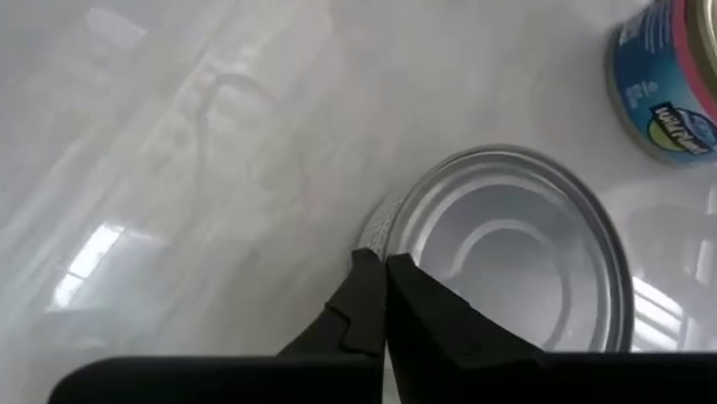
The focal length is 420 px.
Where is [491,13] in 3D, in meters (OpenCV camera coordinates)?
(0.046, -0.065, 0.146)

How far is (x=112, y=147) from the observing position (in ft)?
0.34

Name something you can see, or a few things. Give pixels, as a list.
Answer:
- blue-labelled can (681, 71)

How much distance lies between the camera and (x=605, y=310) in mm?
130

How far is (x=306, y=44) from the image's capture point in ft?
0.40

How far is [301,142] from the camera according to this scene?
119mm

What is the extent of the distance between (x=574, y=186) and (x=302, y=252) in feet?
0.27

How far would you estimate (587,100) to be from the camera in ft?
0.51

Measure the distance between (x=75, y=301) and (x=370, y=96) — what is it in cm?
9.6

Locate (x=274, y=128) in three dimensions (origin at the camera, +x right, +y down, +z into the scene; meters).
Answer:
(-0.024, -0.021, 0.117)

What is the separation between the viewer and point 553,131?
14.9 centimetres

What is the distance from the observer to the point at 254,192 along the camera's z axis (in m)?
0.11

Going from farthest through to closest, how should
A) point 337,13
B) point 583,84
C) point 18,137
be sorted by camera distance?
1. point 583,84
2. point 337,13
3. point 18,137

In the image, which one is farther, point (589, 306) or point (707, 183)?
point (707, 183)

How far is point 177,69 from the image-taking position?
4.33 inches

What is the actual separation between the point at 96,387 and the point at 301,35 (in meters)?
0.11

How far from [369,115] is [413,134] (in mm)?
15

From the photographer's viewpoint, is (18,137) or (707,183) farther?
(707,183)
